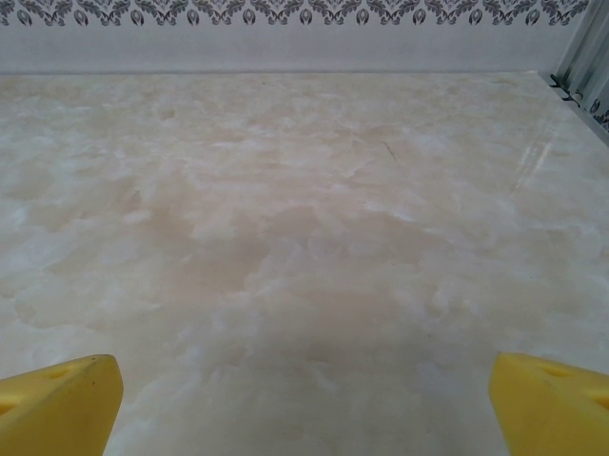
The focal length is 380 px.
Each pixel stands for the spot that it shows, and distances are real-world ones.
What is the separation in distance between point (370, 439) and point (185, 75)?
0.376 metres

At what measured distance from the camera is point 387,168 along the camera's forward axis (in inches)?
11.13

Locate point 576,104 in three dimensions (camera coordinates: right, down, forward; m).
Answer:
(0.278, -0.132, 0.379)

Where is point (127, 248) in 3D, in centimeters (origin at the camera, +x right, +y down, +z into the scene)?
(-10.9, 1.0, 23.0)

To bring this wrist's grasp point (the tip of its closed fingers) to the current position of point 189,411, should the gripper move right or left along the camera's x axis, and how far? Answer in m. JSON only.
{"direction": "left", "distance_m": 0.051}

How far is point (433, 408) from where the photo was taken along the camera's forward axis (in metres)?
0.165

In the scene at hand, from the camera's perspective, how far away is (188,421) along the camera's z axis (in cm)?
16.2

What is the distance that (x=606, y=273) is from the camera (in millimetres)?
216

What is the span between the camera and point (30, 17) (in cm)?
38.9

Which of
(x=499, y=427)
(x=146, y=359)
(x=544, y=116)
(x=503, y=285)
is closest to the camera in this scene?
(x=499, y=427)

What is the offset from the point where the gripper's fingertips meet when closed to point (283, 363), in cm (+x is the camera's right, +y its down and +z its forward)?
(-1.1, 2.8, 8.6)

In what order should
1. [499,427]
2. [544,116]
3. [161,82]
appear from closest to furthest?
[499,427] < [544,116] < [161,82]

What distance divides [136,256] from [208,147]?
0.116 metres

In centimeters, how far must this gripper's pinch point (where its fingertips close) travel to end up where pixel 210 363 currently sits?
10.1

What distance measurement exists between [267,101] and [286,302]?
22.3cm

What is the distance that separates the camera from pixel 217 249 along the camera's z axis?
0.229 meters

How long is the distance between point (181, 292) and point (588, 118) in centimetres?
38.1

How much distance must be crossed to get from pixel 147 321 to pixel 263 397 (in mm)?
75

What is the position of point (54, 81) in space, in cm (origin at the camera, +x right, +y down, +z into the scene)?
(-25.9, -15.7, 38.3)

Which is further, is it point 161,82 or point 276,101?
point 161,82

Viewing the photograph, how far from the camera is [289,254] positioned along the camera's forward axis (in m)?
0.226

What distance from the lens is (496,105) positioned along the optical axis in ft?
1.144

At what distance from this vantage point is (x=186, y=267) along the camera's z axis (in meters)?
0.219

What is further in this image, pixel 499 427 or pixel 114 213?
pixel 114 213

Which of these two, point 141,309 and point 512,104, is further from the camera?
point 512,104

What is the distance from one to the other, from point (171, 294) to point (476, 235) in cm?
18.8

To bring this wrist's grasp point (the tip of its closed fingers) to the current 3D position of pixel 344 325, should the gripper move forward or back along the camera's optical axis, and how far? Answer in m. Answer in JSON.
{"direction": "forward", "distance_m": 0.100}
